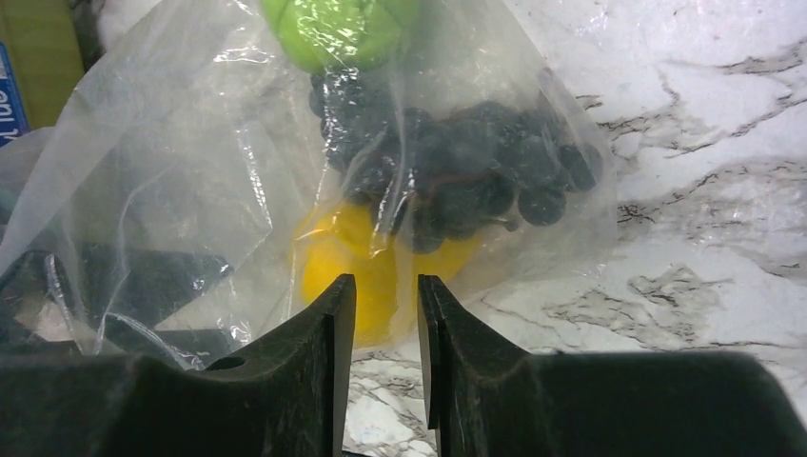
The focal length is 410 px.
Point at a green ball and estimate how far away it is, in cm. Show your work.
Position in the image: (331, 32)
Opposite edges: (277, 36), (410, 36)
Apparent size = 410 - 277 = 133 px
Actual size ~ 5.2 cm
Depth = focal length * actual size / apparent size = 410 * 5.2 / 133 = 16.0 cm
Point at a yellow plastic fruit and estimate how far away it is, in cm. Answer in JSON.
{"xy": [337, 249], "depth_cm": 18.2}
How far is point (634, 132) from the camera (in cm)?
16.4
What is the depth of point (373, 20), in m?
0.151
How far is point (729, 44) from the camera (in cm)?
14.3
